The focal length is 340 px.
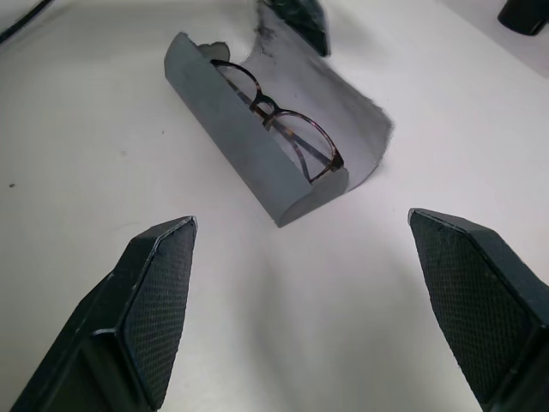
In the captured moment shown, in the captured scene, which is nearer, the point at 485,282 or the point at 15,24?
the point at 485,282

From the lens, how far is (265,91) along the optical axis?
271 millimetres

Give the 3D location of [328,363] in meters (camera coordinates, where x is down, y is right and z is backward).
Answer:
(0.073, 0.027, -0.156)

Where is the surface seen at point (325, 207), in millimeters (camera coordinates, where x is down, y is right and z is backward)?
(1, 35, -216)

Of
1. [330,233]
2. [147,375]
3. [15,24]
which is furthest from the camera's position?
[15,24]

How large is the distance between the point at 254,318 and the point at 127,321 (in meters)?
0.114

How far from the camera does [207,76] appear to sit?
221 millimetres

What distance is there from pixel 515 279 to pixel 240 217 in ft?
0.502

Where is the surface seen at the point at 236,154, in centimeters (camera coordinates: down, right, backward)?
(-3.2, -2.1, -20.9)

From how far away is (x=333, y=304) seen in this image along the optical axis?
175mm

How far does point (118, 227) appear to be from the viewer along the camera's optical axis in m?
0.182

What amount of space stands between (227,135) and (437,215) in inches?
5.86

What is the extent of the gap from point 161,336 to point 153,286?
12 mm

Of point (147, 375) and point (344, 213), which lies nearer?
point (147, 375)

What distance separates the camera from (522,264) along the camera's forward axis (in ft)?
0.213

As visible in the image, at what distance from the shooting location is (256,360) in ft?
0.504

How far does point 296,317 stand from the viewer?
0.169m

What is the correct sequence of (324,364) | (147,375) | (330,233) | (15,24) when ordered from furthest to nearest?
1. (15,24)
2. (330,233)
3. (324,364)
4. (147,375)

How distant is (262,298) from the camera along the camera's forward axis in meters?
0.172

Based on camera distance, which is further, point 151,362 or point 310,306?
point 310,306

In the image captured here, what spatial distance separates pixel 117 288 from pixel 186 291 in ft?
0.100

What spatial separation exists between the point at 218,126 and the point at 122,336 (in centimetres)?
17.6

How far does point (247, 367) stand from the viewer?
0.151 meters
